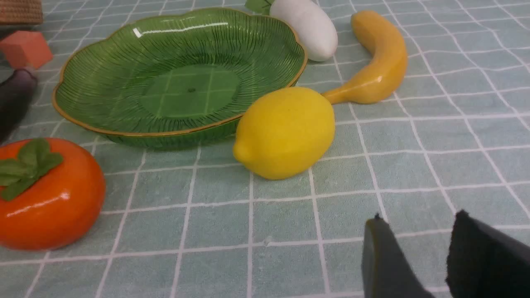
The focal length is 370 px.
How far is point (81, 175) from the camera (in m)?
0.251
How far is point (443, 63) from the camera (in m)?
0.408
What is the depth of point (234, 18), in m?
0.455
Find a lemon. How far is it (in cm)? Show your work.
Pixel: (286, 126)
Edges: (252, 171), (317, 93)
Apparent span = √((317 - 252)² + (171 - 93)²) = 102 px
Actual span ≈ 7.8 cm
Depth = focal length × actual span / apparent span = 370 × 7.8 / 102 = 28.3 cm
